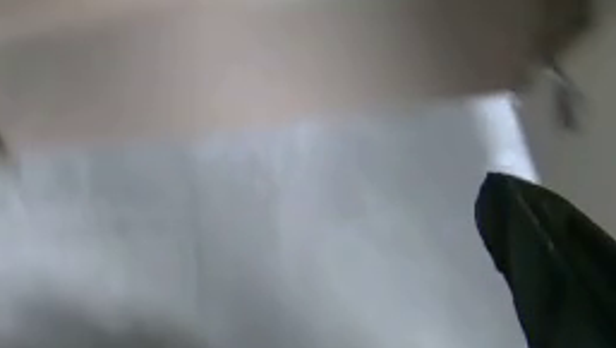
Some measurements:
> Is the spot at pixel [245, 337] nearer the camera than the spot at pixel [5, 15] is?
no
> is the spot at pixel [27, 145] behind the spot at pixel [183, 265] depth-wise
no
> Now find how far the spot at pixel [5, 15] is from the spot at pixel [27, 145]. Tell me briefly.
About 296 mm apart.
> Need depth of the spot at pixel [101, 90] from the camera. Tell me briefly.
It's 596 mm away.
